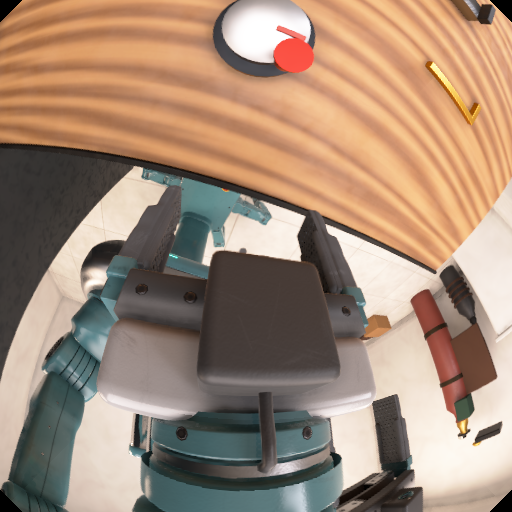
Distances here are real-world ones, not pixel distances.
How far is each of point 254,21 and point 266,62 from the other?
1.68 inches

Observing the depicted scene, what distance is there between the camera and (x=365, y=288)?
200.4cm

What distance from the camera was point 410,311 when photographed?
101.95 inches

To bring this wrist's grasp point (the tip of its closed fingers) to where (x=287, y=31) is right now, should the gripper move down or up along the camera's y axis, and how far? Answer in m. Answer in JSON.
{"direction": "up", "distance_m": 0.149}

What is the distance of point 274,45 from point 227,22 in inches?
1.85

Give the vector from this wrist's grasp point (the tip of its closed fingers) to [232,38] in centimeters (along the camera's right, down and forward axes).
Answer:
(-1.0, -14.9, -4.8)

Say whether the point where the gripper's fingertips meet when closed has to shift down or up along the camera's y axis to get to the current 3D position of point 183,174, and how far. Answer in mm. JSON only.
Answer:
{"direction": "up", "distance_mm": 70}

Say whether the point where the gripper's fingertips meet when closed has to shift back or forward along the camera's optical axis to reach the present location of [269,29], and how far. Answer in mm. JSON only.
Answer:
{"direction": "back", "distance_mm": 56}

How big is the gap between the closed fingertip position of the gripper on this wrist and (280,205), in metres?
0.138

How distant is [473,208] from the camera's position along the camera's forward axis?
27.1 centimetres

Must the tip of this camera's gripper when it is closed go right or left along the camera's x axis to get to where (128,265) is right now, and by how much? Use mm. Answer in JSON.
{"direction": "left", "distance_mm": 46}

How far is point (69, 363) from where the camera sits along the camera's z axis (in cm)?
22.2

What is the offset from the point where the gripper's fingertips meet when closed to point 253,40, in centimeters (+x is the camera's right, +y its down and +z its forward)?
(0.7, -14.4, -4.8)

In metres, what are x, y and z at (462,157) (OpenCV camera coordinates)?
(0.353, -0.168, 0.201)

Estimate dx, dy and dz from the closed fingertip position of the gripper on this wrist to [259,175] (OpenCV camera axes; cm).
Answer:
(1.4, -6.9, 9.9)

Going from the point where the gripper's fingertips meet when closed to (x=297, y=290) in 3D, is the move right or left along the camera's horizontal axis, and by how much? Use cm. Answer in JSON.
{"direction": "right", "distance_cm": 2.0}

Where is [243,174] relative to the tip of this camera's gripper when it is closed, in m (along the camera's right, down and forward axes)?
(-0.007, -0.070, 0.097)

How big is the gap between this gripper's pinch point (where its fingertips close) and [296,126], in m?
0.140

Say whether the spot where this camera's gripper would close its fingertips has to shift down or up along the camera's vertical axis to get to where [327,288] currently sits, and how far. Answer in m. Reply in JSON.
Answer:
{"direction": "down", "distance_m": 0.052}

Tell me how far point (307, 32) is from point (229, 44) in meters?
0.069
